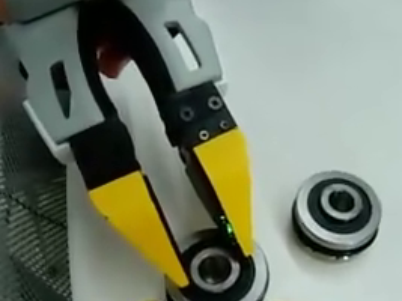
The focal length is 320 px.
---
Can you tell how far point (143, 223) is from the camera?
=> 11.2 cm
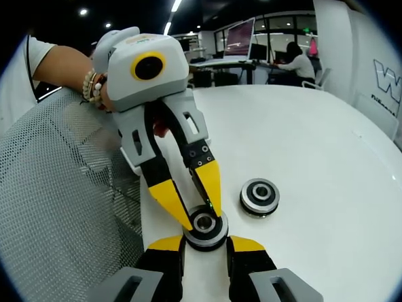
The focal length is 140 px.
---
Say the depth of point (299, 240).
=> 9.7 cm
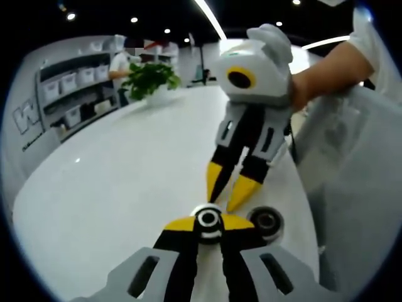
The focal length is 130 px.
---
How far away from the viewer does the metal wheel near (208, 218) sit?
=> 12.0 cm
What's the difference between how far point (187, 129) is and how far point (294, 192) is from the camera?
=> 21.7 cm
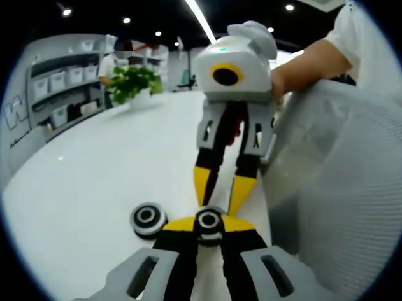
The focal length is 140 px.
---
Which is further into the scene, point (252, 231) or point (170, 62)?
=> Point (170, 62)
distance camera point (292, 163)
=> 17.7 cm
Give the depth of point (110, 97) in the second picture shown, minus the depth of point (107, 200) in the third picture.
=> -6.7 cm
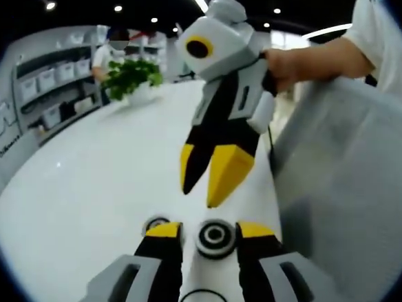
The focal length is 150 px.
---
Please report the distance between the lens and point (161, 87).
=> 151.9 cm
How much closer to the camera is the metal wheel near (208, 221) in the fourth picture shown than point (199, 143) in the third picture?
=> 17.6 cm
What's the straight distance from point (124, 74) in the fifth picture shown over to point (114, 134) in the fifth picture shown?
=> 38.4 cm
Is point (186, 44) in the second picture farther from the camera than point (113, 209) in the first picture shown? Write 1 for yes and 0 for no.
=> 1
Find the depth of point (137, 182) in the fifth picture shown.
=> 22.8 cm
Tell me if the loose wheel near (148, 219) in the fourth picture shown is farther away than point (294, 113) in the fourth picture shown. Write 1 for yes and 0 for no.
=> 0
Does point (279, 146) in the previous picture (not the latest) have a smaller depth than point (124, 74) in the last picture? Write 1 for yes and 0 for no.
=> 1
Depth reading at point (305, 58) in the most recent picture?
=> 13.3 cm
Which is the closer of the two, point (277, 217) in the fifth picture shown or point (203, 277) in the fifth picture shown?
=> Point (203, 277) in the fifth picture shown
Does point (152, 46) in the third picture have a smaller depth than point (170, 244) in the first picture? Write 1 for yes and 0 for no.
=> 0
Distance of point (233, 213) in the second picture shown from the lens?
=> 13.6 cm
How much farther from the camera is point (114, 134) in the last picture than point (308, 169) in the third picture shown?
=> 23.6 cm
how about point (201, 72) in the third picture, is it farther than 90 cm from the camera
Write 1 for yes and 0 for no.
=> 1
